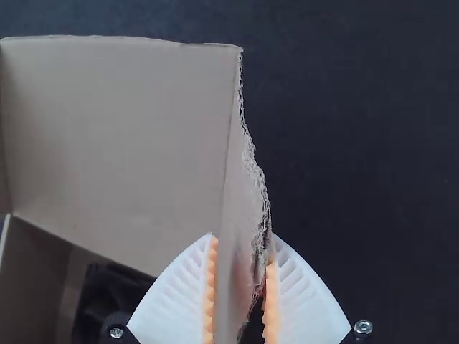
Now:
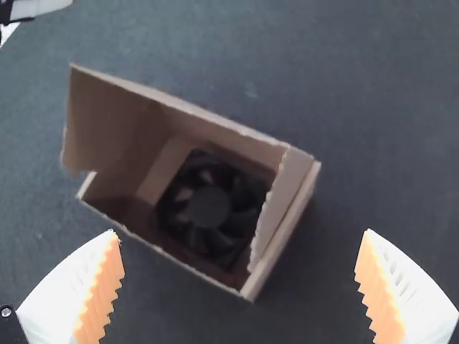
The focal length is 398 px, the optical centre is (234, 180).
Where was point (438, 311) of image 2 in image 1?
on the gripper
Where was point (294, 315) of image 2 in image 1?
out of view
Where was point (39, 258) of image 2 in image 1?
out of view
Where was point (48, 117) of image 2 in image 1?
out of view
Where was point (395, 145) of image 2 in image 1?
[389, 203]
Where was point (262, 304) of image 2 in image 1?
out of view
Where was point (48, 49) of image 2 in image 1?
out of view
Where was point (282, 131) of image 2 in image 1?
hidden
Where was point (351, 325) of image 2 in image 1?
out of view
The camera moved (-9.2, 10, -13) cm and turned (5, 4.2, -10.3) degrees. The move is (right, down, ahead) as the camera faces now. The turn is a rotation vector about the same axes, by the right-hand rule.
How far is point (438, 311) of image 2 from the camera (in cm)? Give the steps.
In image 1: it moves with the camera, so can't triangulate
Depth ≈ 9.1 cm
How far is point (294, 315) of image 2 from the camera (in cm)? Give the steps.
In image 1: out of view, so can't triangulate
Depth ≈ 36.0 cm
